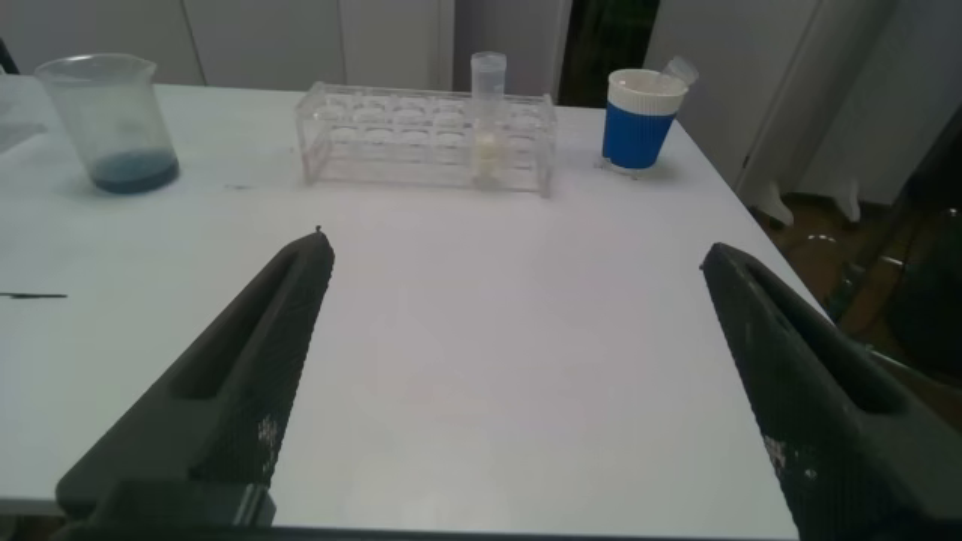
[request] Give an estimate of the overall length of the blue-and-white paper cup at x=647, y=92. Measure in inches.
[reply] Approximately 4.0 in.
